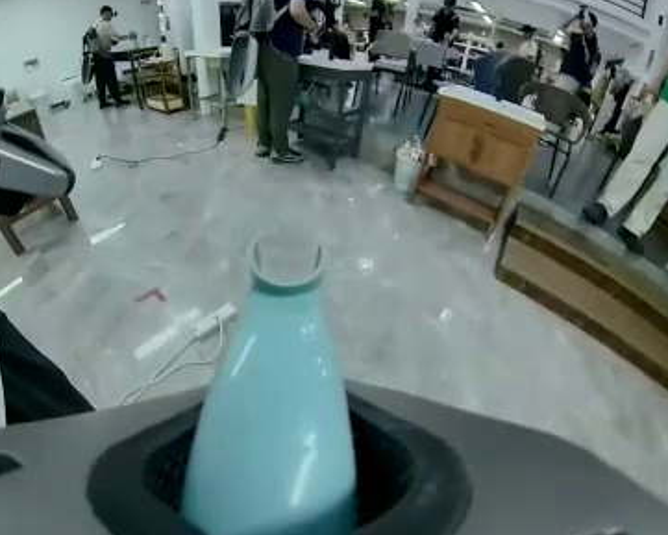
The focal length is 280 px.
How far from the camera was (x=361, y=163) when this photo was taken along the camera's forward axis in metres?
2.263

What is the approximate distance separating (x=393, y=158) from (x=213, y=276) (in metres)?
1.695

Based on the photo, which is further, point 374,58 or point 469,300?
point 374,58

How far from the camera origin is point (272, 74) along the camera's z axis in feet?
5.216

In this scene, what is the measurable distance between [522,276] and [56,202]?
119.96 inches

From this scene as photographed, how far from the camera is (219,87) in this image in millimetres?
2684

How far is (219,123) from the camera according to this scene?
268.3cm

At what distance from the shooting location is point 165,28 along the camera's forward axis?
400.5cm

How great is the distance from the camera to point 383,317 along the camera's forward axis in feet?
3.972

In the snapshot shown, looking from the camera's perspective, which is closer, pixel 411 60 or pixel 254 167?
pixel 254 167

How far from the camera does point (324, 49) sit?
188.3cm

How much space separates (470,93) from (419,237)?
3.124ft

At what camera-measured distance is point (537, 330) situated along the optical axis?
4.143 feet

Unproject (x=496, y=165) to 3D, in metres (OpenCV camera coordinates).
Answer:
(0.919, -0.541, 1.429)

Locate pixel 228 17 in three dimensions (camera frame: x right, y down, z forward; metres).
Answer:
(-1.111, -2.872, 2.349)

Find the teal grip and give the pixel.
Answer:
(267, 439)

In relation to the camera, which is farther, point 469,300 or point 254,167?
point 254,167

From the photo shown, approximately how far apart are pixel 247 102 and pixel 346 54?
3.480 ft
